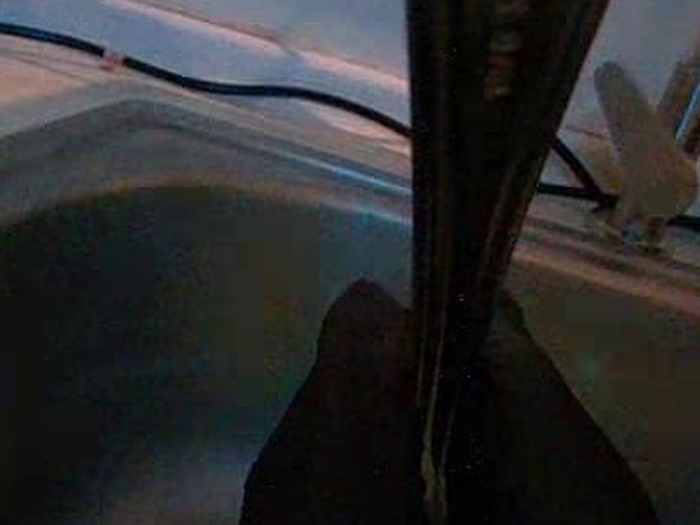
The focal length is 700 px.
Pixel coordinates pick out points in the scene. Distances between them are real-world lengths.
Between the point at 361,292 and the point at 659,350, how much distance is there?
24.8cm

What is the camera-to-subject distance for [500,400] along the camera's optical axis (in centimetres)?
7.0

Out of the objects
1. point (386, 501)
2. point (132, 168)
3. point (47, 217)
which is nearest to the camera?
point (386, 501)

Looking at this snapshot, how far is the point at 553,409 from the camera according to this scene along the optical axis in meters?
0.068

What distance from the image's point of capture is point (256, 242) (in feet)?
0.961

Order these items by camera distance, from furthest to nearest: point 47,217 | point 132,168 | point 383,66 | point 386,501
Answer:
1. point 383,66
2. point 132,168
3. point 47,217
4. point 386,501

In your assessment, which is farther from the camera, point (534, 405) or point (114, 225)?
point (114, 225)

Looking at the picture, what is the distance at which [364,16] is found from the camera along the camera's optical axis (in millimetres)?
370

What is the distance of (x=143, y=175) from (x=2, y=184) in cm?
5.4

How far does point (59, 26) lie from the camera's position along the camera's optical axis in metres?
0.383

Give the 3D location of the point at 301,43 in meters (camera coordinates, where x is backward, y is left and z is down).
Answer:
(-0.381, 0.027, -0.122)

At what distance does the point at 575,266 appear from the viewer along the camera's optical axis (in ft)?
0.966

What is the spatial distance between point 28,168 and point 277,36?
181mm

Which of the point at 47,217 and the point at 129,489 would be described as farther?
the point at 129,489

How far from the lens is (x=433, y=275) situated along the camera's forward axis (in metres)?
0.065

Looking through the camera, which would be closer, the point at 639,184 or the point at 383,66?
the point at 639,184

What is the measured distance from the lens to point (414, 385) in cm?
7.3

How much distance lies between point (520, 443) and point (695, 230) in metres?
0.343

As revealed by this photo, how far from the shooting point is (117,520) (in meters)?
0.286

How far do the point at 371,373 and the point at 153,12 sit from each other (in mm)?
361

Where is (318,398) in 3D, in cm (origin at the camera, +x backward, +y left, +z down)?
(-7.0, 0.3, 1.4)

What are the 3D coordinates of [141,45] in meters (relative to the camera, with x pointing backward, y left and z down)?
(-0.381, 0.115, -0.120)
